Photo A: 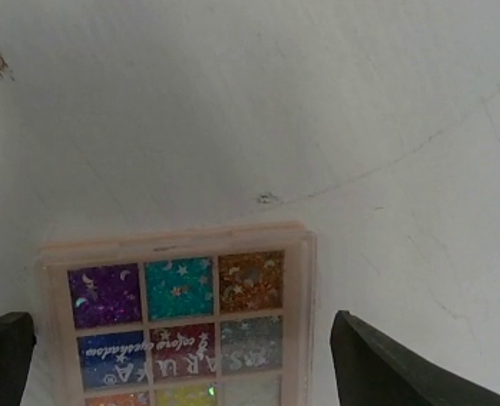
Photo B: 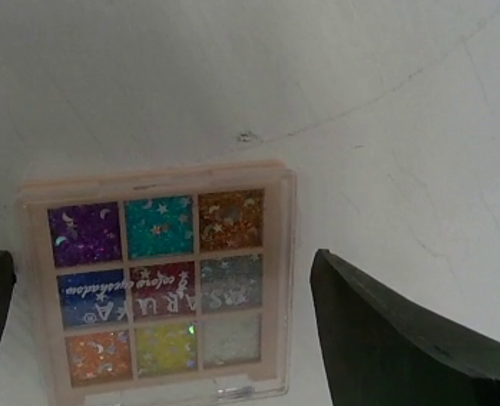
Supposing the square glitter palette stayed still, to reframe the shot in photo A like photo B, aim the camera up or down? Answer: down
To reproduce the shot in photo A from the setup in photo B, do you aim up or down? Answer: up
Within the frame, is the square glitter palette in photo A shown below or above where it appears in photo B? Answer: below
